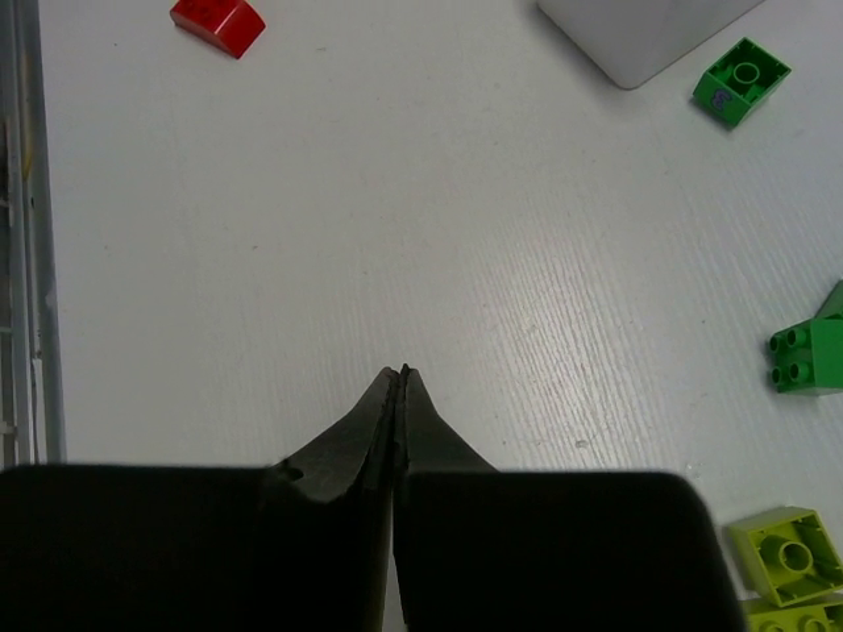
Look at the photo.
**Question:** Horizontal alignment with the lime green lego seen at (783, 545) requires moving which way, left or right?
**Answer:** right

**Question:** Is the green one-stud brick seen at (747, 73) right of the gripper or left of it?
**Answer:** right

